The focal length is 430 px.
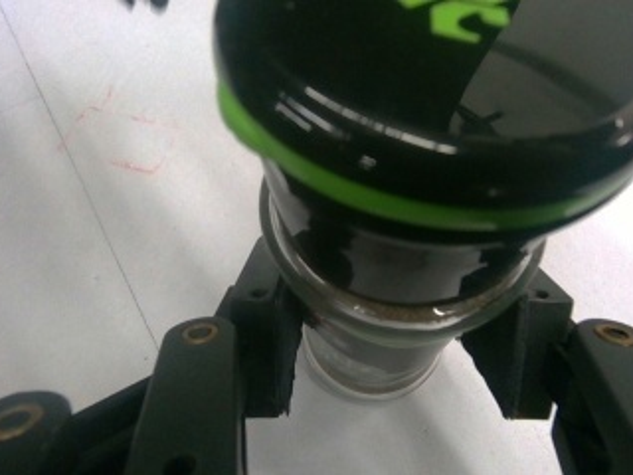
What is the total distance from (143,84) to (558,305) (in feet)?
0.59

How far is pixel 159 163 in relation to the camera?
166 mm

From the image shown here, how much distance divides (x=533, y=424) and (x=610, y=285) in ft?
0.18

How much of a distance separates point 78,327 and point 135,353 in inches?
0.83

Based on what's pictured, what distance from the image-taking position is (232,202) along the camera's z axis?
156mm

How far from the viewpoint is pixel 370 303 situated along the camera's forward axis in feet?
0.18

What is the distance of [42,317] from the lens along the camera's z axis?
13.9 cm

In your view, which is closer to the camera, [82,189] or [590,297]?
[590,297]

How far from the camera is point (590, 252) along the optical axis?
0.14 metres

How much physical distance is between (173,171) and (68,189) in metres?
0.04

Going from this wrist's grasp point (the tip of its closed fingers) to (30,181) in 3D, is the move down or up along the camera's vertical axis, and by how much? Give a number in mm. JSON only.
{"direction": "up", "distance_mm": 27}

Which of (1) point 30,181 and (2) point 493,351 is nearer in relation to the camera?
(2) point 493,351

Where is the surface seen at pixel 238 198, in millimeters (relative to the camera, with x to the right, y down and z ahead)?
(-28, -14, 157)

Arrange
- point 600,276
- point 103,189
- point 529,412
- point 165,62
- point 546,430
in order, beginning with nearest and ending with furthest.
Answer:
point 529,412, point 546,430, point 600,276, point 103,189, point 165,62

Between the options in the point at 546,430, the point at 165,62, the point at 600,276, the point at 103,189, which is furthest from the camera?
the point at 165,62

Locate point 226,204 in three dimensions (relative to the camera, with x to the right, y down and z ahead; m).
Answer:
(-0.032, -0.012, 0.156)

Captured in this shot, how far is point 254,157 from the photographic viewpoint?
0.541 ft

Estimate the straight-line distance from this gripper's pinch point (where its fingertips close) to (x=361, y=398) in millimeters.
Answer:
41

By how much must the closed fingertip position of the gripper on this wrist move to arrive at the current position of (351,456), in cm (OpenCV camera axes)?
(-0.6, 5.3, 0.5)

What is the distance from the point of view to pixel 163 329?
0.446 ft

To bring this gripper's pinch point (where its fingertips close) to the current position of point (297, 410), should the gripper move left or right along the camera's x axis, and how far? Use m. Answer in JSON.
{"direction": "left", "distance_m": 0.021}

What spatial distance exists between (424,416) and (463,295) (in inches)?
3.17

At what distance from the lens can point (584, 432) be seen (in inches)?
2.27

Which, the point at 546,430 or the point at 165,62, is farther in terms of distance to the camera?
the point at 165,62

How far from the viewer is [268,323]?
66 mm

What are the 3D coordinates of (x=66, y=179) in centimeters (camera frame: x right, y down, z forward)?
(-9.2, -2.2, 16.4)
